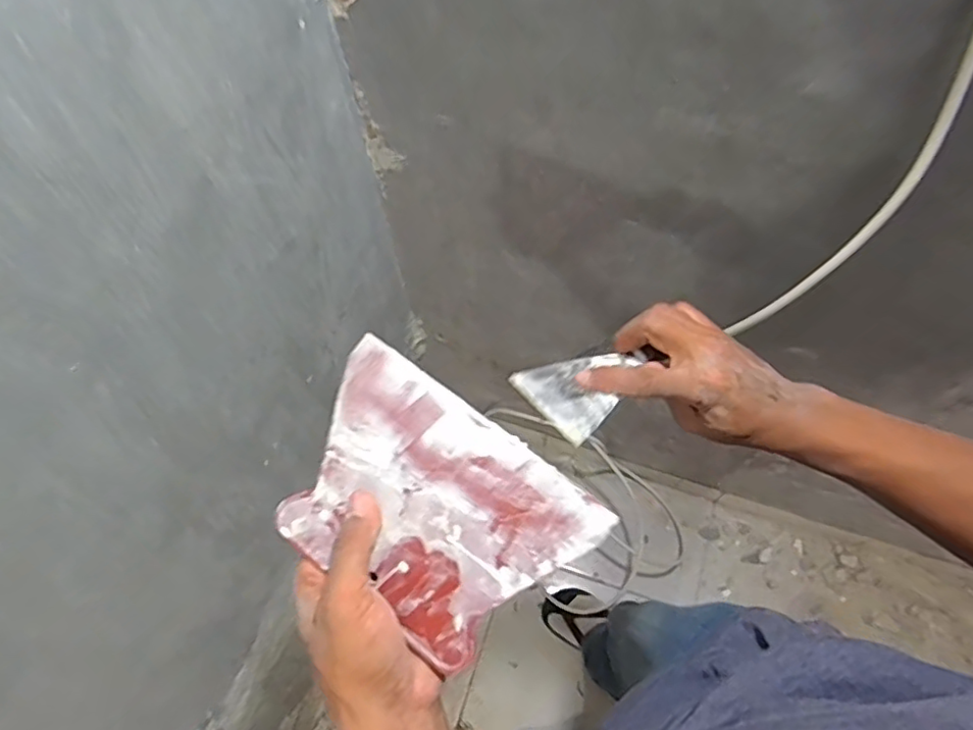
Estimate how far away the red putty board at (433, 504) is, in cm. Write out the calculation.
Endpoints: (351, 351), (598, 546)
Actual span ≈ 17.6 cm
Apparent span = √((598 - 351)² + (546 - 351)²) = 315 px
Focal length ≈ 630 px
Depth = focal length × actual span / apparent span = 630 × 17.6 / 315 = 35.2 cm
